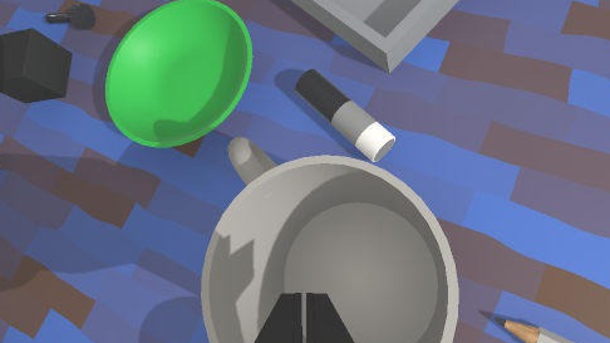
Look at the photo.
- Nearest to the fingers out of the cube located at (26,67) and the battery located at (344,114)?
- The battery
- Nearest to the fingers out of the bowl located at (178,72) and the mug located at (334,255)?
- The mug
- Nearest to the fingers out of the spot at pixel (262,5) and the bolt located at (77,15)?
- The spot at pixel (262,5)
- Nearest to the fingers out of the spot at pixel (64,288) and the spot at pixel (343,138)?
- The spot at pixel (343,138)
